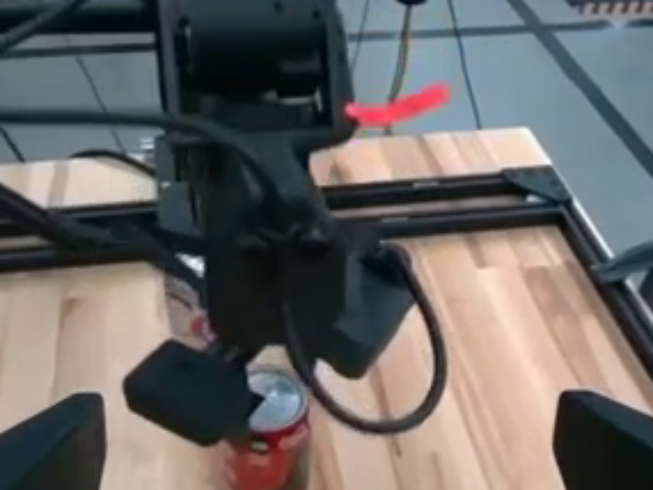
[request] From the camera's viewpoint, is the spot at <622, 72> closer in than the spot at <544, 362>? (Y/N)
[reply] N
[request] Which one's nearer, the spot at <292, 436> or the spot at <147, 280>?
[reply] spot at <292, 436>
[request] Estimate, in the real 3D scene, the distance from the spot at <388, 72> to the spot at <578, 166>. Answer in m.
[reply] 0.74
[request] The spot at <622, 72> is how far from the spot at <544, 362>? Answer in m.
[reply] 2.53
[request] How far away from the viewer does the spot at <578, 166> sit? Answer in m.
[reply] 2.46
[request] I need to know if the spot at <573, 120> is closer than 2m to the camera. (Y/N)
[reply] N
